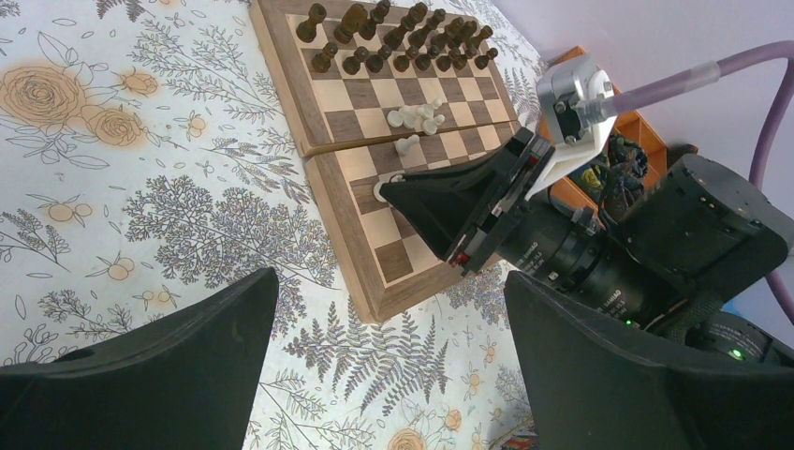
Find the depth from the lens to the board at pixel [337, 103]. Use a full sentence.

In this image, the depth of the board at pixel [337, 103] is roughly 34.8 cm.

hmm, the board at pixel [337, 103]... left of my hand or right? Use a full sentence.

Aligning the TCP with the board at pixel [337, 103] requires a shift to the left.

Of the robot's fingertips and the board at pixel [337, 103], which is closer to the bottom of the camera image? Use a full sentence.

The robot's fingertips are closer to the bottom edge than the board at pixel [337, 103].

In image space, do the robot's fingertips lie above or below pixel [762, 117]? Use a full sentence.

The robot's fingertips appear below pixel [762, 117] in the image.

